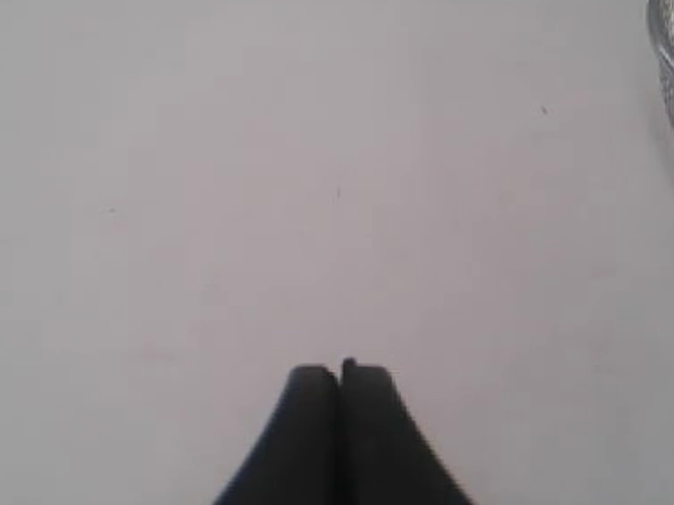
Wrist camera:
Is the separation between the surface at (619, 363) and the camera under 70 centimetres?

Yes.

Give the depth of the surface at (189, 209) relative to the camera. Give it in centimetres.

Around 33.7 centimetres.

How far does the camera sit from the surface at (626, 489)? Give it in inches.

11.0 inches from the camera.

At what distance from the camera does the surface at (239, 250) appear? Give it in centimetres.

Estimated at 32.6 centimetres.

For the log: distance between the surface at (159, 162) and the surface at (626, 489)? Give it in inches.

Around 8.1 inches.

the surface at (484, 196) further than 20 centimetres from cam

Yes.

